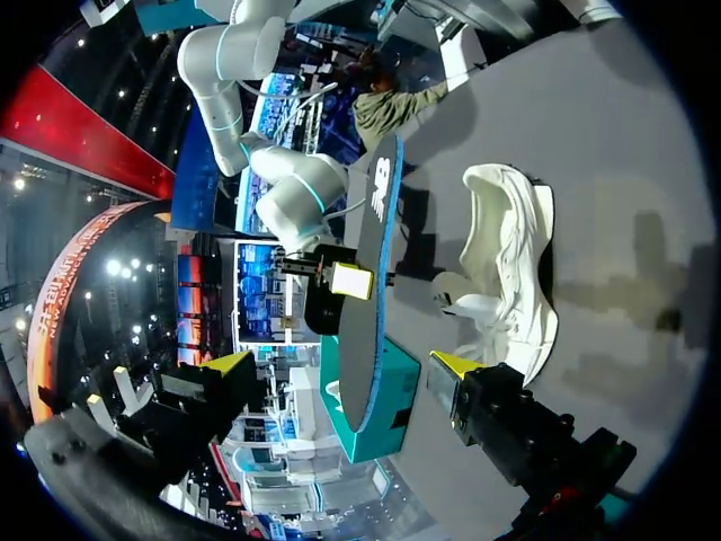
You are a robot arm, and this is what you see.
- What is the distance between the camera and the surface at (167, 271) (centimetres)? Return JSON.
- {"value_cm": 468.0}
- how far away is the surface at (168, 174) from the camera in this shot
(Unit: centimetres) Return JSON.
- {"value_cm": 384.9}
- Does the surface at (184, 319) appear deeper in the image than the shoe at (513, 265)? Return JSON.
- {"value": true}
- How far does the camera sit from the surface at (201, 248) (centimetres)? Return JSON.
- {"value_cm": 496.9}
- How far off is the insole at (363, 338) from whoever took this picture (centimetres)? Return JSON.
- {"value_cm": 18.1}
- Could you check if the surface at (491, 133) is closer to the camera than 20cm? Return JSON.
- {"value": false}
